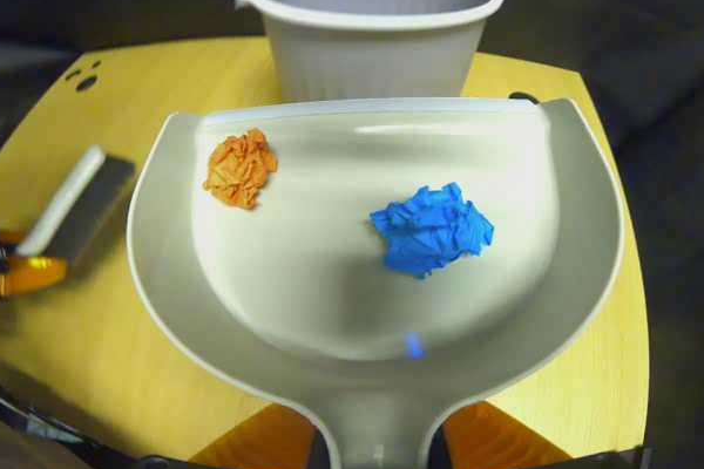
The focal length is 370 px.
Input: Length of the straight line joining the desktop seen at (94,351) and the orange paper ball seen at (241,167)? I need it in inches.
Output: Approx. 13.9 in
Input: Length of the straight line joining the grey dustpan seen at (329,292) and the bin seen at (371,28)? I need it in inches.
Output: Approx. 6.8 in
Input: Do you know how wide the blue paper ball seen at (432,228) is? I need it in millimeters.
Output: Approx. 49 mm
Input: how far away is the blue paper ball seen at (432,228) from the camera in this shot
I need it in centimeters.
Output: Approx. 17.3 cm
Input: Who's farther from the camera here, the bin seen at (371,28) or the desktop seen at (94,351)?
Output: The desktop
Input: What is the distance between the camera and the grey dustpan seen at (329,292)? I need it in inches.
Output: Approx. 6.7 in
